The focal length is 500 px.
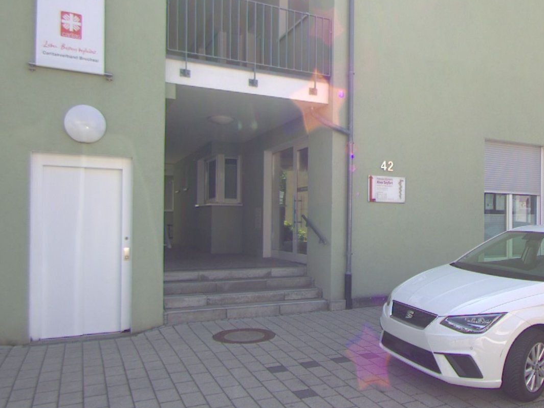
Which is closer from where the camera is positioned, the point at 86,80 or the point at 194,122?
the point at 86,80

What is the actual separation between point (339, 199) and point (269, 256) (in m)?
3.46

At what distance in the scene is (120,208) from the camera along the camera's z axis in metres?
7.21

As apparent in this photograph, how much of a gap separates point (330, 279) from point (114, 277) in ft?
10.2

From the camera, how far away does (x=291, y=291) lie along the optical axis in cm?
808

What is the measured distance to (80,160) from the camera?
7039 mm

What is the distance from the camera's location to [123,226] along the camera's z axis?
284 inches

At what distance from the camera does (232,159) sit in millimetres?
13537

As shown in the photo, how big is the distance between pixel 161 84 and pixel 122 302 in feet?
9.45

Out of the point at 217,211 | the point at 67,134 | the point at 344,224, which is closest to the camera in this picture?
the point at 67,134

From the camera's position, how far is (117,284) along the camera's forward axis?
715cm

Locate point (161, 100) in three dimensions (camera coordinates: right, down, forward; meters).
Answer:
(-1.50, -1.38, 7.46)

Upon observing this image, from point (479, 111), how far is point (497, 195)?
5.65 feet

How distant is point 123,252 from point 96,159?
1205mm

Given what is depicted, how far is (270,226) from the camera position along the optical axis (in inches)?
444

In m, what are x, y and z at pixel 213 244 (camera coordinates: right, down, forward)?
(-1.36, 0.95, 12.58)

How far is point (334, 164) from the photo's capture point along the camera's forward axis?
806 cm

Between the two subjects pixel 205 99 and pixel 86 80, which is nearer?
pixel 86 80

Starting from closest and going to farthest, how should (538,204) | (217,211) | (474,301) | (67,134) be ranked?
(474,301) < (67,134) < (538,204) < (217,211)

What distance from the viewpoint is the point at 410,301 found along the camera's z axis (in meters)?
4.55

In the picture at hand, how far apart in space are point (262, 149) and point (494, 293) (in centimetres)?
769

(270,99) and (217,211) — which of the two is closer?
(270,99)

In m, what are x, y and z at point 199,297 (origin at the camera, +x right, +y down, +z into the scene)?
(-1.02, 1.31, 7.64)
